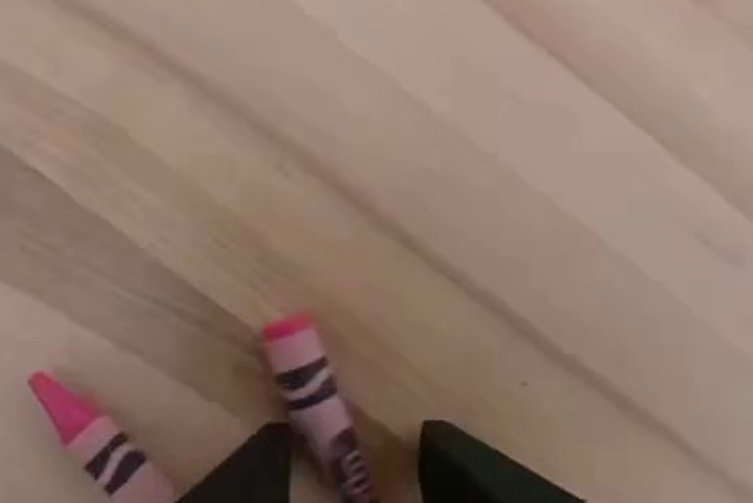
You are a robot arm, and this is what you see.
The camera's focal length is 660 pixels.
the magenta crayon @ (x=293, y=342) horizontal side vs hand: left
